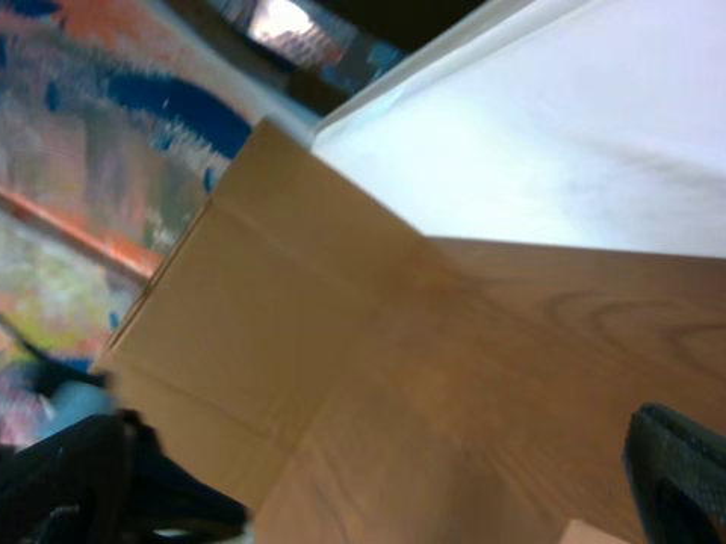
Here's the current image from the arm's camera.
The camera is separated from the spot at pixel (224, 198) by 1.070m.
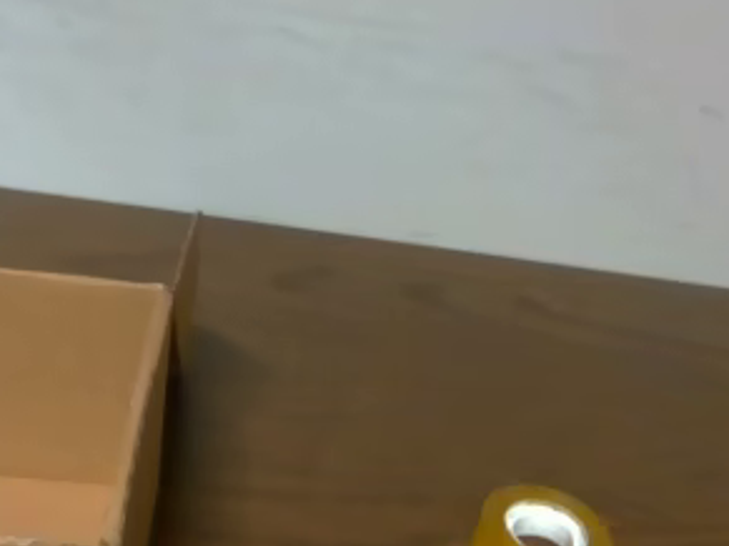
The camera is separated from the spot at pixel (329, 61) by 0.558m.
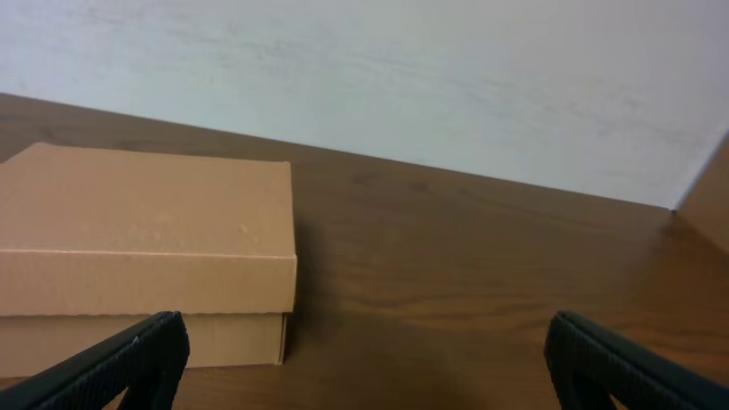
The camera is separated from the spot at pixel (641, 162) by 0.607m.
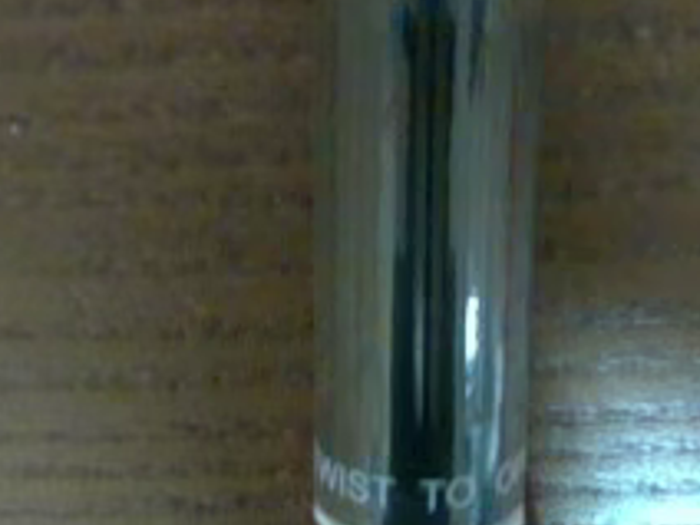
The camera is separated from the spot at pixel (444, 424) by 0.073m.
